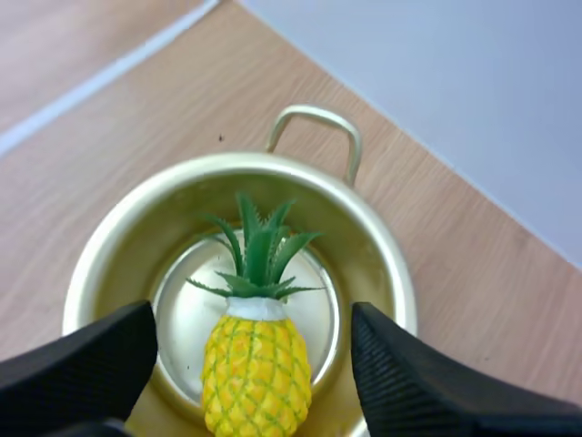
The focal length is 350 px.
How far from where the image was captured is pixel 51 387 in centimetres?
6.9

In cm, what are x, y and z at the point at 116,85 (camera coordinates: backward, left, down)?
(-28.0, 14.1, -11.0)

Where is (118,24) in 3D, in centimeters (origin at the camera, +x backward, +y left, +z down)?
(-30.1, 15.1, -17.1)

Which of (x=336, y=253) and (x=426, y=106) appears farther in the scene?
(x=426, y=106)

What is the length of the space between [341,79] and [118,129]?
0.190m

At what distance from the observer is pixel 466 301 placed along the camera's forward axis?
259 mm

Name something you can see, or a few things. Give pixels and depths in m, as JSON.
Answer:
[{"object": "pineapple", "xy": [255, 365], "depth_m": 0.173}, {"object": "pot", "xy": [101, 247], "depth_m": 0.166}]

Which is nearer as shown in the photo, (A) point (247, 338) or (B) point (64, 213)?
(A) point (247, 338)

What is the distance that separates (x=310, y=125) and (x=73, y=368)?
252 mm

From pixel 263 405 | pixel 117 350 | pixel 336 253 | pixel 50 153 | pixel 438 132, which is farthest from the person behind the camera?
pixel 438 132

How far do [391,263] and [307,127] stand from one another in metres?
0.153

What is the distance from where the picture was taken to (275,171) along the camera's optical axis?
0.626ft

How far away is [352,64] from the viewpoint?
0.295 metres

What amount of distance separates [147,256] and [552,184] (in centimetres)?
27.3

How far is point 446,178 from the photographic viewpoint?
0.293m

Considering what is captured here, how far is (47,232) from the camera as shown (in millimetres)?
234

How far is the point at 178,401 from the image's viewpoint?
20.6 cm

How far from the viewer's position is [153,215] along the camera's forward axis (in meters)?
0.185
